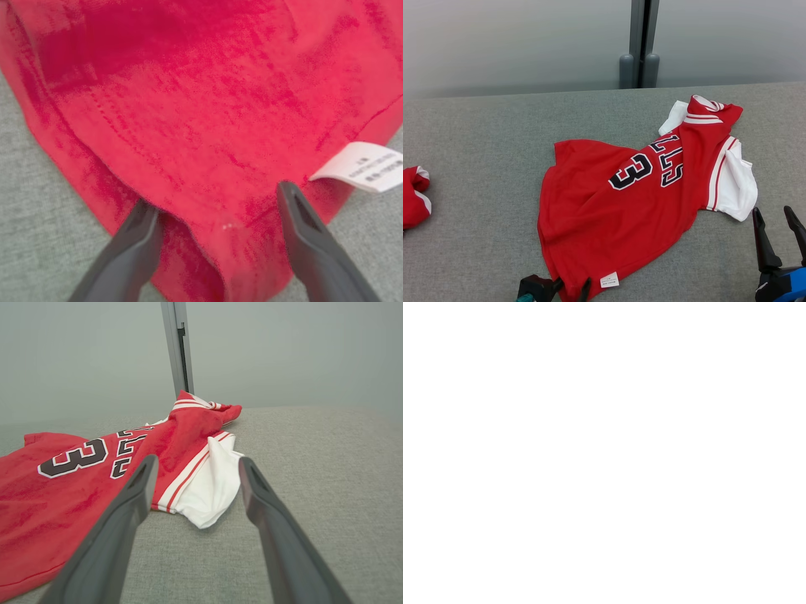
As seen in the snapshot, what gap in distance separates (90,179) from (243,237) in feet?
0.177

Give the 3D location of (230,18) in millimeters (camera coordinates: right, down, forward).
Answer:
(14, -60, 140)

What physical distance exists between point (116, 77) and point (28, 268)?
74 millimetres

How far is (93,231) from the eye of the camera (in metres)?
0.097

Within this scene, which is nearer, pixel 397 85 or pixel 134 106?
pixel 134 106

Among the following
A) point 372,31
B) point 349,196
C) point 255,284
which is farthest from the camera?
point 372,31

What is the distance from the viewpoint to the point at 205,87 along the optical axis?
132mm

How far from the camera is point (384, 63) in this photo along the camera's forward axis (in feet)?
0.505

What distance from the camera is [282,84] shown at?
0.134 meters

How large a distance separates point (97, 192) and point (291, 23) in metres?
0.118

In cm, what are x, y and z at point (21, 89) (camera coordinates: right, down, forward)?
(-6.4, -2.2, 11.5)

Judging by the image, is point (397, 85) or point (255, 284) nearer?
point (255, 284)

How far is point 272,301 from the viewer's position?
0.306 feet

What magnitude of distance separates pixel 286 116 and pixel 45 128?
0.093 m

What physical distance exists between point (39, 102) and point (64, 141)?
0.060ft

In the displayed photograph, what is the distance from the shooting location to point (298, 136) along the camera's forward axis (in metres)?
0.128

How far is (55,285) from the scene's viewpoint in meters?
0.088

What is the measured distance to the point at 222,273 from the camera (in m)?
0.084

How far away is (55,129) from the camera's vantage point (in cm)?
11.0

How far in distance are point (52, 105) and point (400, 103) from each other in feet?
0.501

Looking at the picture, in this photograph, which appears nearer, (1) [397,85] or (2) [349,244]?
(2) [349,244]

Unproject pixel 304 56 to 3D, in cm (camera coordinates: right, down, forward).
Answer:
(4.8, -4.4, 13.9)

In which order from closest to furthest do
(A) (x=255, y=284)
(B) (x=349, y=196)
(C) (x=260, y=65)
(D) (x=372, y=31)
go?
1. (A) (x=255, y=284)
2. (B) (x=349, y=196)
3. (C) (x=260, y=65)
4. (D) (x=372, y=31)
